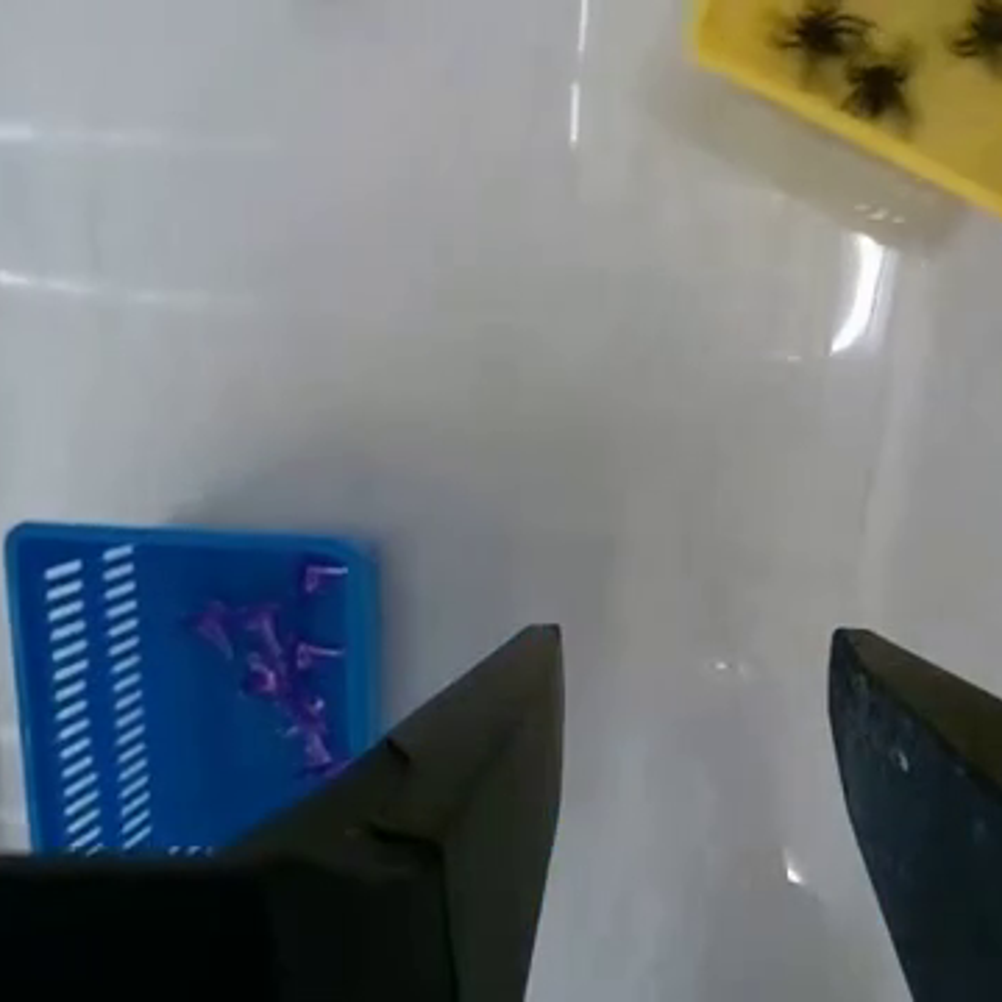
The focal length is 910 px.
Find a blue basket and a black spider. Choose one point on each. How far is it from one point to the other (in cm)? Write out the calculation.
Blue basket: pixel (168, 755), depth ≈ 34.5 cm
Black spider: pixel (989, 40), depth ≈ 28.3 cm
Gap across the image ≈ 37.9 cm
Depth gap = 34.5 - 28.3 = 6.2 cm
Straight-line distance = √(gap across the image² + depth gap²) = √(37.9² + 6.2²) = 38.4 cm
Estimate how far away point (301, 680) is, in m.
0.34
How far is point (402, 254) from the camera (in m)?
0.31
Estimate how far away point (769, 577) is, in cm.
32.6
